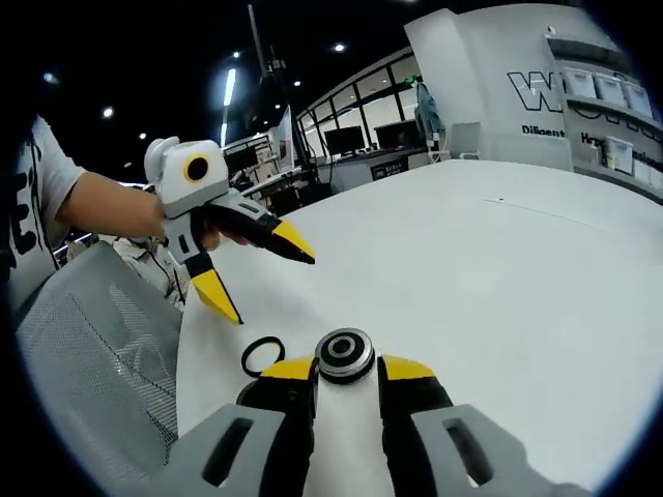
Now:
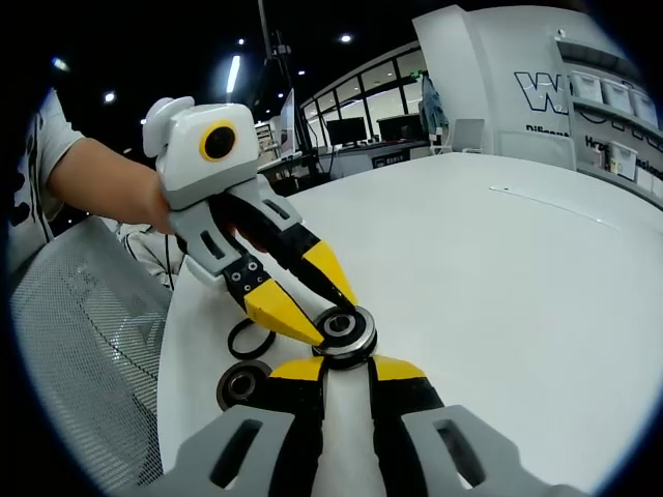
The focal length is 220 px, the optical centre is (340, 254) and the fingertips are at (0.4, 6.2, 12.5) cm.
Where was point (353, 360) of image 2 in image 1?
[354, 376]
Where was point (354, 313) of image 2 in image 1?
[355, 336]
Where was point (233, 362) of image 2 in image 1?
[249, 381]
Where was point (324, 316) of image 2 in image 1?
[328, 338]
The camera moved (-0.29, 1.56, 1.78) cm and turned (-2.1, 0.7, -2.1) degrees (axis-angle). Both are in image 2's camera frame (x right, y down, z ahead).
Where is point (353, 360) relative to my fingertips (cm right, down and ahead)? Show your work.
In image 1: (354, 376)
Lens distortion: too large to triangulate
Depth by eye ~ 11.6 cm
Right of the camera ~ 0.7 cm
Down from the camera ~ 6.1 cm
Offset = (right, down, depth) - fingertips = (0.7, 6.1, 11.6) - (0.4, 6.2, 12.5) = (0.3, -0.1, -0.9) cm
Between the fingers? yes
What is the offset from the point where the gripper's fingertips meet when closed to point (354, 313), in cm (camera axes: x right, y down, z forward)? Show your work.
In image 1: (355, 336)
Lens distortion: too large to triangulate
Depth by eye ~ 13.4 cm
Right of the camera = (x - centre x) * depth / focal length = (354 - 340) * 13.4 / 220 = 0.9 cm
Down from the camera = (y - centre y) * depth / focal length = (313 - 254) * 13.4 / 220 = 3.6 cm
Offset = (right, down, depth) - fingertips = (0.9, 3.6, 13.4) - (0.4, 6.2, 12.5) = (0.5, -2.6, 0.9) cm
Between the fingers? no
